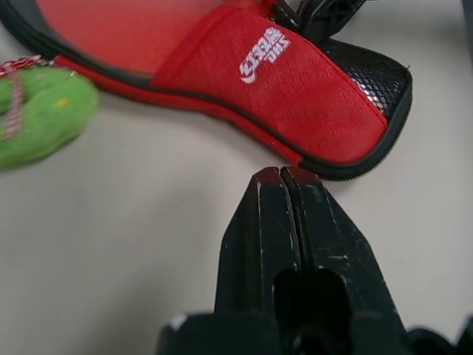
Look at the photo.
the red fabric located at column 295, row 91 measured length ... 11.8 cm
